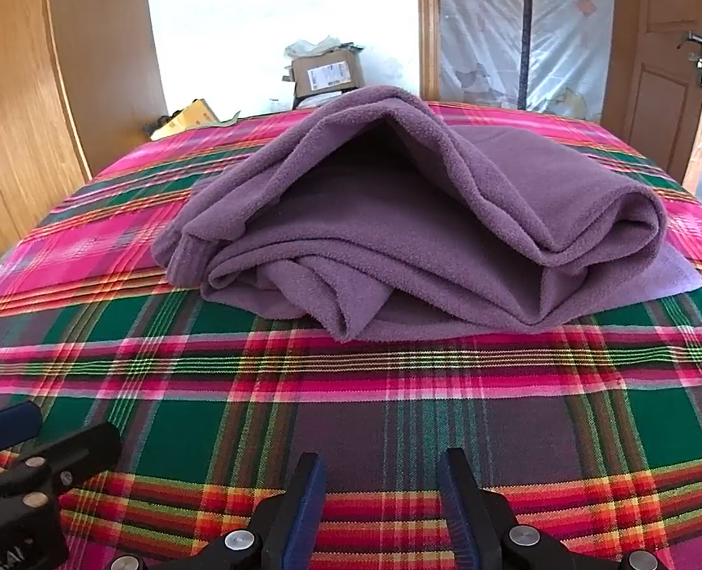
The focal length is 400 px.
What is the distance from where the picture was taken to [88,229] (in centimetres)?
33.5

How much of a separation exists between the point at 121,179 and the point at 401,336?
1.496 ft

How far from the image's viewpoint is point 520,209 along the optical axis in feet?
0.502

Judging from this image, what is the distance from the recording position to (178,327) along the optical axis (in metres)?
0.200

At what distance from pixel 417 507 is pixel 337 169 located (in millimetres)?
161

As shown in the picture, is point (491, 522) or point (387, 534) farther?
point (387, 534)

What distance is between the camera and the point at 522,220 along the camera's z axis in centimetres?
15.3

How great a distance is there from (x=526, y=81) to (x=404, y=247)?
1.693m

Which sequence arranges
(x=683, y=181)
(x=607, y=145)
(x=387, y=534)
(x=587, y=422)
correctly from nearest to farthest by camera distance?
(x=387, y=534) < (x=587, y=422) < (x=607, y=145) < (x=683, y=181)

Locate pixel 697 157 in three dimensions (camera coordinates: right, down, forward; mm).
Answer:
(725, -331, 585)

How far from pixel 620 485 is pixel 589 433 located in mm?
25

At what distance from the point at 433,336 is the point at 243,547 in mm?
125

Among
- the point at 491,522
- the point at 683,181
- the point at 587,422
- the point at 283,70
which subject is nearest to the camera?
the point at 491,522

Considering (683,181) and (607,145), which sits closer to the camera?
(607,145)

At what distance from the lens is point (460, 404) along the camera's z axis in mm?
144

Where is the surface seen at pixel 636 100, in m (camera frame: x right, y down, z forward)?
(0.968, -0.727, 1.034)

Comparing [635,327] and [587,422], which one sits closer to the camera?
[587,422]

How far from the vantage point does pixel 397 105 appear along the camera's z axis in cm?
14.5

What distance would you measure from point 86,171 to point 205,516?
117.2 cm

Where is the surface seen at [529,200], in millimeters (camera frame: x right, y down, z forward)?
(83, -43, 173)

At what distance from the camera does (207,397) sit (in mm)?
161

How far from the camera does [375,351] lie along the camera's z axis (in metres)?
0.170

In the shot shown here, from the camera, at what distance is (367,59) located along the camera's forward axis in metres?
1.225
